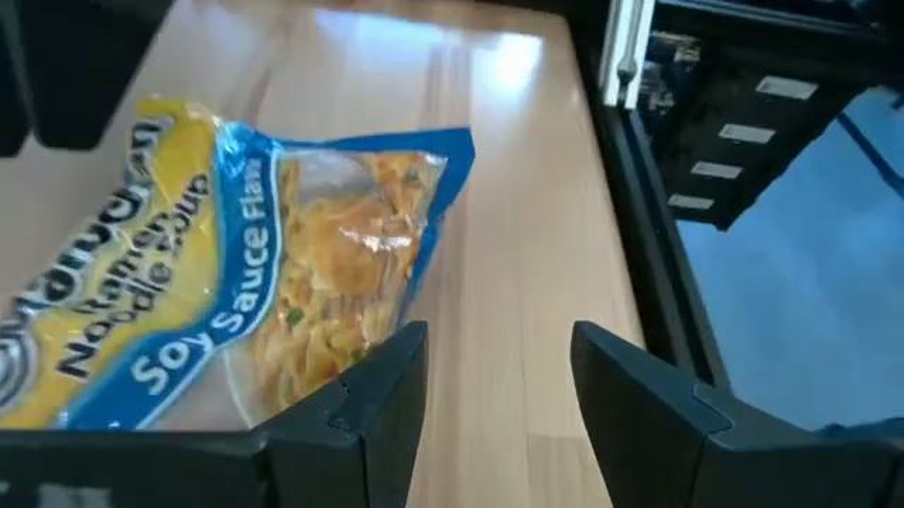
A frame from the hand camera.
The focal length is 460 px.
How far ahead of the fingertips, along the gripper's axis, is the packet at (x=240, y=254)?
24 millimeters

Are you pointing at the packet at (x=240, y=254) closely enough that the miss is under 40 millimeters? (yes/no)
no

